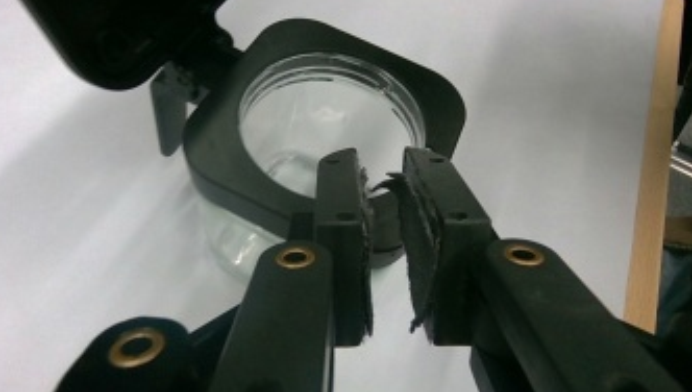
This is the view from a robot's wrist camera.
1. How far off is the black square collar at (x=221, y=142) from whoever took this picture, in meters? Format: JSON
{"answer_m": 0.125}
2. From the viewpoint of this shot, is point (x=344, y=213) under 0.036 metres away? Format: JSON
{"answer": false}
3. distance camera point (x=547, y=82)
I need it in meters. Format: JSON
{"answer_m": 0.285}
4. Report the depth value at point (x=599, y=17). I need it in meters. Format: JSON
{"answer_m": 0.330}
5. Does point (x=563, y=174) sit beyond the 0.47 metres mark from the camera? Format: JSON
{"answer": false}
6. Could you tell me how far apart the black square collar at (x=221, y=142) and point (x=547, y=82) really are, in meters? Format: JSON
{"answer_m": 0.234}
